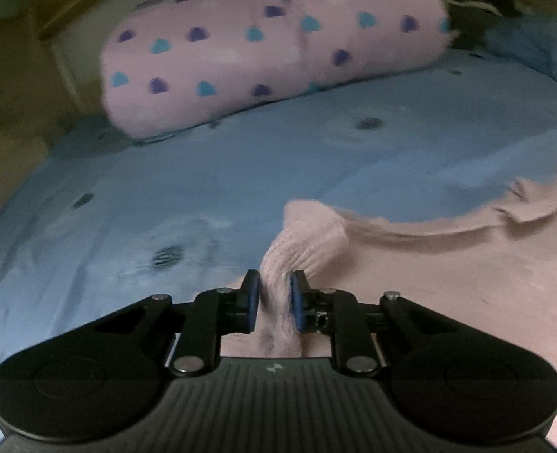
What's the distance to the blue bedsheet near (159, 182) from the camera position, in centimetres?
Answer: 48.7 cm
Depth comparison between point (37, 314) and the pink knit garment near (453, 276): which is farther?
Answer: point (37, 314)
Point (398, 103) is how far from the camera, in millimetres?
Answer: 482 mm
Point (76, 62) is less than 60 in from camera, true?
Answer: yes
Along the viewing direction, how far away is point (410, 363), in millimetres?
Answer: 59 mm
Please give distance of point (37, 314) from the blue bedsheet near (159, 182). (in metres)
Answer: 0.308 m
